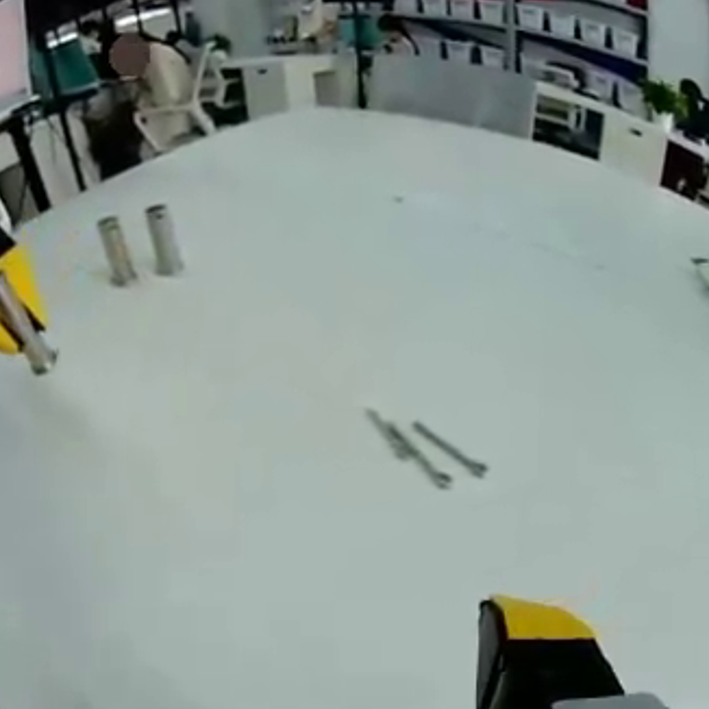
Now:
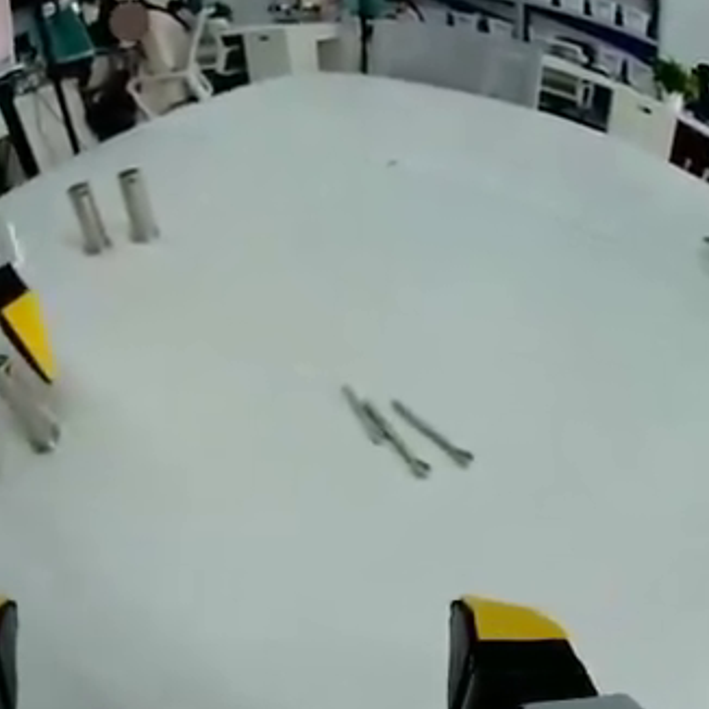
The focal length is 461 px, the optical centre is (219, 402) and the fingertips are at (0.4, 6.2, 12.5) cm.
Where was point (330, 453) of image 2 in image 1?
[353, 470]
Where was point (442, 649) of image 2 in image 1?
[471, 648]
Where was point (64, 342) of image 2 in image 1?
[89, 369]
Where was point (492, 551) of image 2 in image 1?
[509, 553]
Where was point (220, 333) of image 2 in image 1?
[248, 361]
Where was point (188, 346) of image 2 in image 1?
[217, 373]
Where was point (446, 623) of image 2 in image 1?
[476, 622]
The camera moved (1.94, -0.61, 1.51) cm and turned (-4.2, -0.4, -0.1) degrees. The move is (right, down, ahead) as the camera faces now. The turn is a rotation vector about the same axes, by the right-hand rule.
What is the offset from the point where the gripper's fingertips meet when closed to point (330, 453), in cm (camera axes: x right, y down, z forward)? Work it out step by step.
Match in image 1: (353, 470)
Lens distortion: too large to triangulate
Depth by eye ~ 21.6 cm
Right of the camera = (x - centre x) * depth / focal length = (330 - 219) * 21.6 / 461 = 5.2 cm
Down from the camera = (y - centre y) * depth / focal length = (453 - 402) * 21.6 / 461 = 2.4 cm
Offset = (right, down, depth) - fingertips = (5.2, 2.4, 21.6) - (0.4, 6.2, 12.5) = (4.8, -3.8, 9.1) cm
Between the fingers? no
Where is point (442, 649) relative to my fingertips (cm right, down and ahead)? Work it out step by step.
Match in image 1: (471, 648)
Lens distortion: too large to triangulate
Depth by eye ~ 14.6 cm
Right of the camera ~ 8.7 cm
Down from the camera ~ 9.6 cm
Offset = (right, down, depth) - fingertips = (8.7, 9.6, 14.6) - (0.4, 6.2, 12.5) = (8.3, 3.4, 2.1) cm
Between the fingers? no
